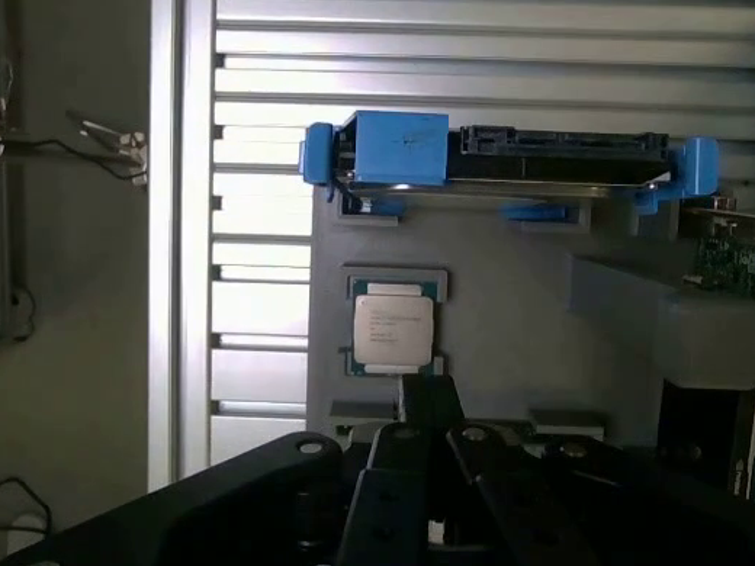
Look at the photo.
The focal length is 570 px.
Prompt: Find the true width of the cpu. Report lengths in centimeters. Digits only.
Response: 4.3

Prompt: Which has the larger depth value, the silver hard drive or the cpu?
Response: cpu

